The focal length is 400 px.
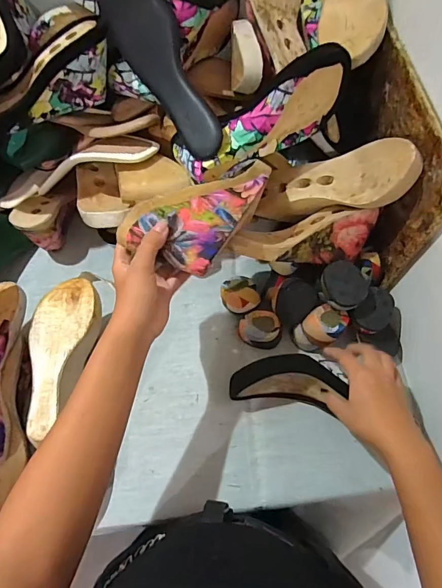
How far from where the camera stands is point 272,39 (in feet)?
1.682

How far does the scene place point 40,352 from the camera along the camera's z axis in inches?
18.89

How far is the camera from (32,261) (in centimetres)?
65.8

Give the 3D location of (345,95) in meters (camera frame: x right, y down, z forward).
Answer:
(0.188, -0.299, 0.605)

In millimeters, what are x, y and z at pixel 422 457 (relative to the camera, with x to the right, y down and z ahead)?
(187, 152, 374)

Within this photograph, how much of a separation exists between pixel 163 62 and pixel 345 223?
0.298 meters

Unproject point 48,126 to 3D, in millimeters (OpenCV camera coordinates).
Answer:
(-254, -247, 593)

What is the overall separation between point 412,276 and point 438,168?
0.149m

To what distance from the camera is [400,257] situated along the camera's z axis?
52.8 centimetres

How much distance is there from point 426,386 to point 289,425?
0.610 feet

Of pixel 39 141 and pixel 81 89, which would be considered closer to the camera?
pixel 81 89

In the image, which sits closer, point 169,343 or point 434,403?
point 434,403

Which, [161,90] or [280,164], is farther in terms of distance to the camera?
[280,164]

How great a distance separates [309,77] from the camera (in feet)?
1.480

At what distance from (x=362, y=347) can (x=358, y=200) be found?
0.182 meters

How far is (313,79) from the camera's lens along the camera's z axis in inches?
17.91

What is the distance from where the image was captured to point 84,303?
1.674ft

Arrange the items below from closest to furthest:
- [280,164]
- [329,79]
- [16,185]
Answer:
1. [329,79]
2. [280,164]
3. [16,185]

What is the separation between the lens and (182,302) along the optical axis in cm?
62.1

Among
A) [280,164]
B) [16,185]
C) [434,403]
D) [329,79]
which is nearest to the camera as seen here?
[329,79]

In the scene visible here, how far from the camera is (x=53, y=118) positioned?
0.527 meters

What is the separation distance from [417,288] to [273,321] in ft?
0.629

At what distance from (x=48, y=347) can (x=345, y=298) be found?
0.373m
